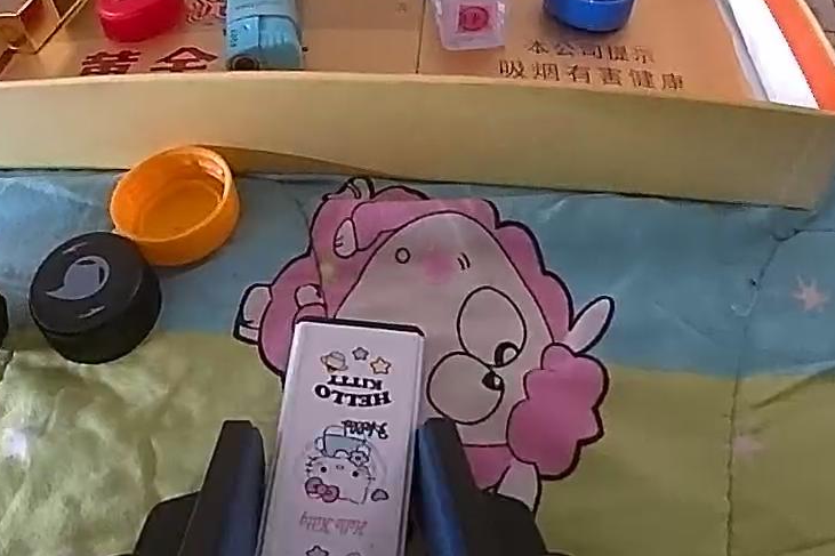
To push the black cap at column 93, row 298 aside, should the gripper travel along the left or right part of the frame?
=> Left.
If the items were listed from top to bottom as they appear in the image, would the black cap at column 93, row 298 come before the orange cap at column 175, row 206?
=> No.
Using clock directions with 12 straight ahead, is the orange cap at column 175, row 206 nearer 3 o'clock or 9 o'clock for someone behind the camera facing the same way?
=> 9 o'clock.
